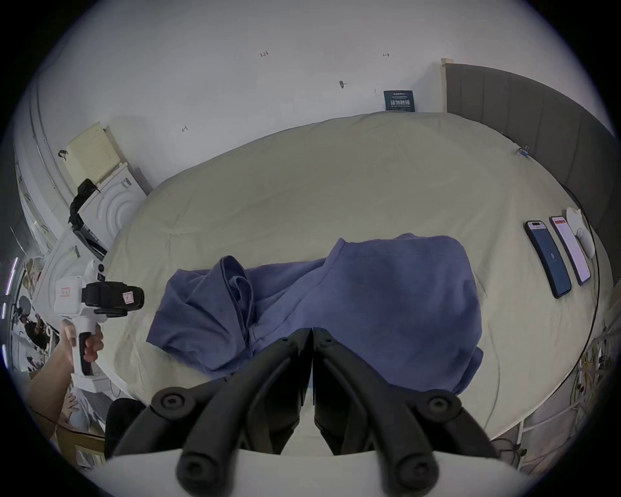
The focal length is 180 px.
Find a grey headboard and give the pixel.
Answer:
(537, 118)

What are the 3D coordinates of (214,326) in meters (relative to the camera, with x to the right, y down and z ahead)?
(-0.110, 0.088, 0.179)

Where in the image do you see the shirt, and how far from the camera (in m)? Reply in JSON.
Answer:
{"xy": [369, 295], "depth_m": 0.147}

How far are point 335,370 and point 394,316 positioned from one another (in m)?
0.09

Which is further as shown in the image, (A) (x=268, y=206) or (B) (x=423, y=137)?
(B) (x=423, y=137)

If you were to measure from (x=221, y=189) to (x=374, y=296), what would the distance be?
51.9 cm

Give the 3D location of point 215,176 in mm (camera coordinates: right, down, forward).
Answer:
(-367, -279, 612)

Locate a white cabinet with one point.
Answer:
(110, 204)

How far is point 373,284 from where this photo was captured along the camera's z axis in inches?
5.89

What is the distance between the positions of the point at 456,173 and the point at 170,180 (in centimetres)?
151.1

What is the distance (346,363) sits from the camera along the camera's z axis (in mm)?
65

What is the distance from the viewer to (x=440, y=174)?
292 mm

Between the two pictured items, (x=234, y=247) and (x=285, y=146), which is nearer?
(x=234, y=247)

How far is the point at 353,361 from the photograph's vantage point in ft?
0.21

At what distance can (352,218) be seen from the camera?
0.28 meters

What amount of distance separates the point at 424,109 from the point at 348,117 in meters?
0.49

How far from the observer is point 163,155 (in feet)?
3.06

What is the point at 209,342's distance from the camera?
0.17m

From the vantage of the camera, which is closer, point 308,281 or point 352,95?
point 308,281

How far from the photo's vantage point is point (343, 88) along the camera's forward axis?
70.7cm
